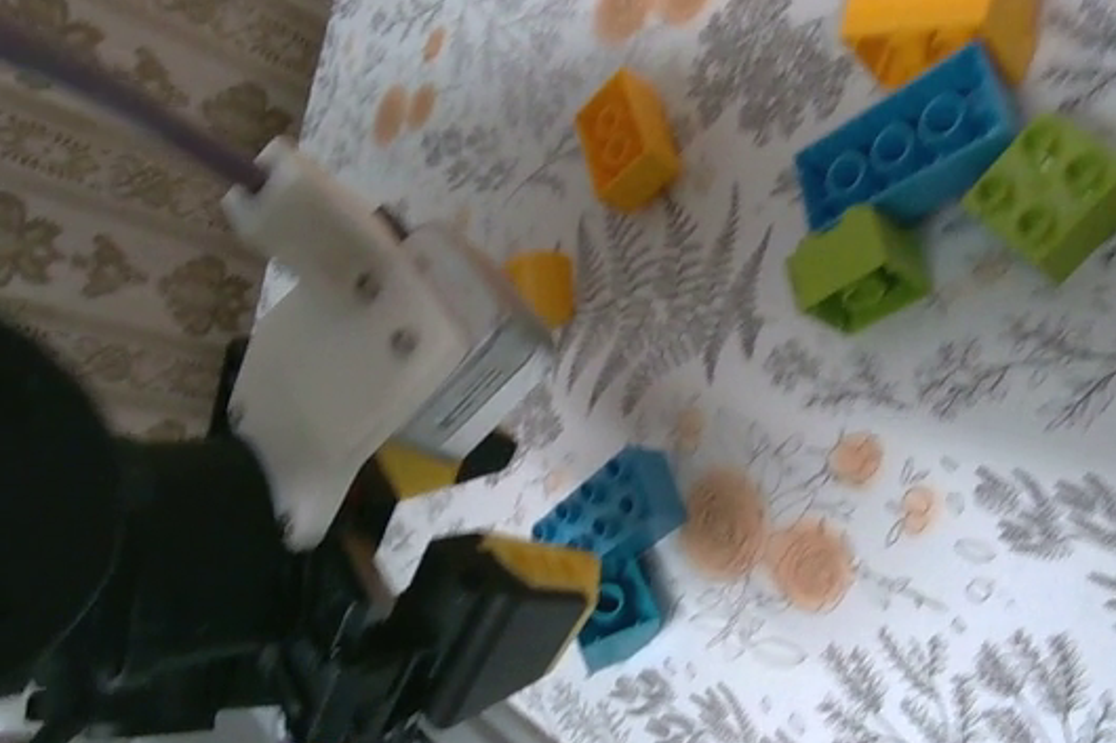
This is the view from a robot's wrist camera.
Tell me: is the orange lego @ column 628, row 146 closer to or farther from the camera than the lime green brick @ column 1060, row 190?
Farther.
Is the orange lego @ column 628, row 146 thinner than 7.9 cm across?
Yes.
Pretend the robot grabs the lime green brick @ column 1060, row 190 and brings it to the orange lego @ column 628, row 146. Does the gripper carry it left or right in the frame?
Left.
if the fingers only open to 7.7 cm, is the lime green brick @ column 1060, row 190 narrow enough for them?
Yes.
